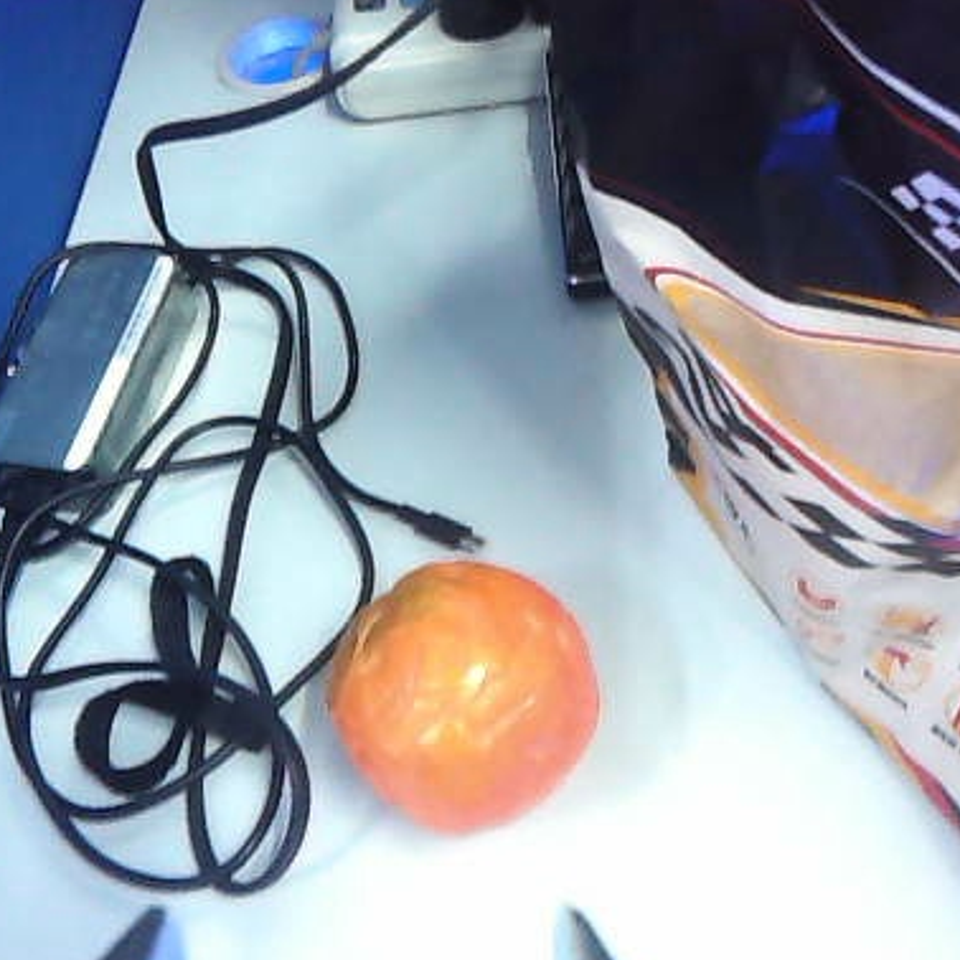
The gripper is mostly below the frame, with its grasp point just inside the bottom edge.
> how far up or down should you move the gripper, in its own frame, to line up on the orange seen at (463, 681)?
You'd move 11.2 centimetres down.
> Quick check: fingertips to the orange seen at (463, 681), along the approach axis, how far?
About 16.5 centimetres, forward only.
